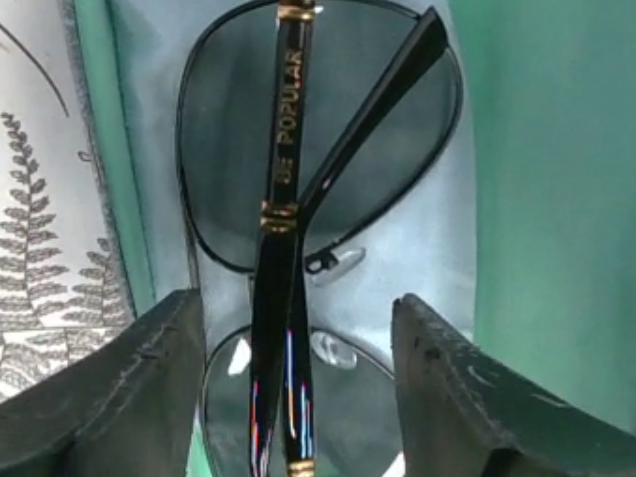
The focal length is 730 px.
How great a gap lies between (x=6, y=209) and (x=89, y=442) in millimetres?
85

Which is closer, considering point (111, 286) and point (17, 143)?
point (17, 143)

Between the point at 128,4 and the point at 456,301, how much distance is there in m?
0.096

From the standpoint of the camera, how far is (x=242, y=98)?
14.0 centimetres

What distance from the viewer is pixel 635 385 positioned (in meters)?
0.116

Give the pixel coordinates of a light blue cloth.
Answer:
[423, 267]

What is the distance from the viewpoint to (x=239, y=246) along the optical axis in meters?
0.153

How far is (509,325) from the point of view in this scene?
0.523 ft

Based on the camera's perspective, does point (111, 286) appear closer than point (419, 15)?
No

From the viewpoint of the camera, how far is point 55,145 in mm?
145

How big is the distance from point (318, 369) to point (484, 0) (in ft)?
0.285

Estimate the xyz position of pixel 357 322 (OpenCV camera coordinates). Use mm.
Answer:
(9, 19, 167)

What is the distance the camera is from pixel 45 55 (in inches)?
5.42

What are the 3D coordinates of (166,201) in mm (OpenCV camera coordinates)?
(-30, -7, 146)

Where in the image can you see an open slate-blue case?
[567, 134]

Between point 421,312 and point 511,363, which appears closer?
point 421,312

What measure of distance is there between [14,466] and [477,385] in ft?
0.191

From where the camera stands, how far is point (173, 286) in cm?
15.5

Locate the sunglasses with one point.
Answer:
(310, 134)

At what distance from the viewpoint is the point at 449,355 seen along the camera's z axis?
4.26 inches
